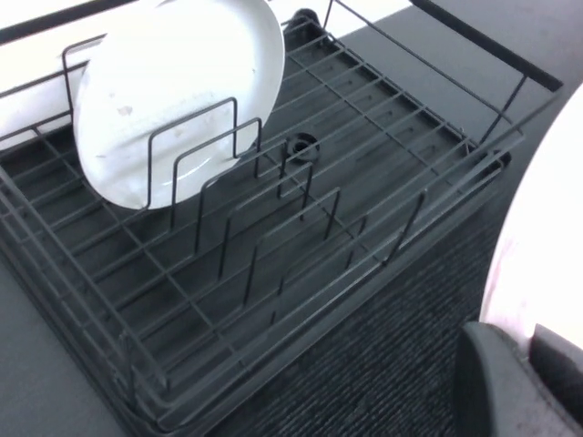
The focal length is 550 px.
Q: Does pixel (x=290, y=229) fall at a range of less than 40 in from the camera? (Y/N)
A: Y
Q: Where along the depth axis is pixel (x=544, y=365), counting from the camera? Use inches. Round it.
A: Around 4 in.
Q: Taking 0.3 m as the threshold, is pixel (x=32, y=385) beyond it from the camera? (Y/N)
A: Y
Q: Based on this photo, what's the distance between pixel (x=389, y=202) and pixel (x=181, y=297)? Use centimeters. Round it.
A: About 23 cm, straight-line.
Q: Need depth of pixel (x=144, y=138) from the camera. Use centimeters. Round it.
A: 44 cm.
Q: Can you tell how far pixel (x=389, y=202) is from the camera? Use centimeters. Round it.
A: Close to 56 cm.
